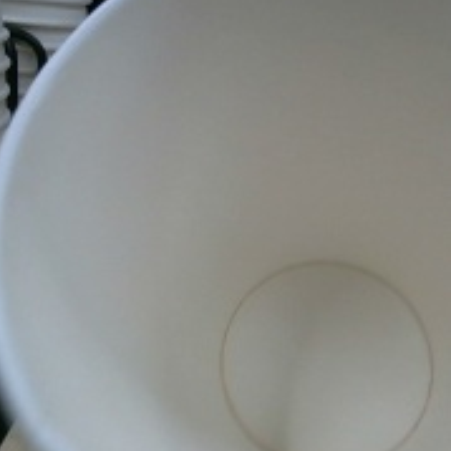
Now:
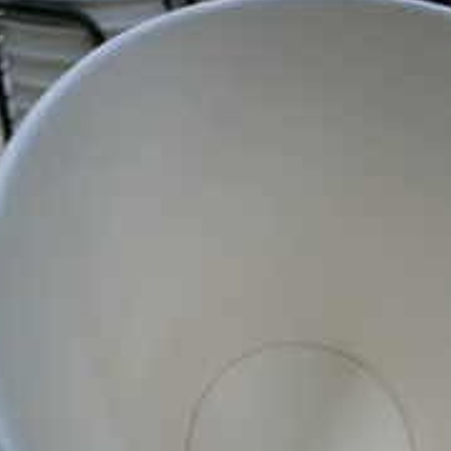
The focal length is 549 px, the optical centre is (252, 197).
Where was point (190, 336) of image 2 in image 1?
out of view
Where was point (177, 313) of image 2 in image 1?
out of view
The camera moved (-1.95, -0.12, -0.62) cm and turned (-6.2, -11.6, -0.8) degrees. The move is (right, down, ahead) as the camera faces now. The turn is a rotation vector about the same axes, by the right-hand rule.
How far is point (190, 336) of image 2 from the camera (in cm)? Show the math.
In image 1: out of view, so can't triangulate
Estimated depth ≈ 13.2 cm
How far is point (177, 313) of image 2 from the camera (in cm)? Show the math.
In image 1: out of view, so can't triangulate
Estimated depth ≈ 12.4 cm
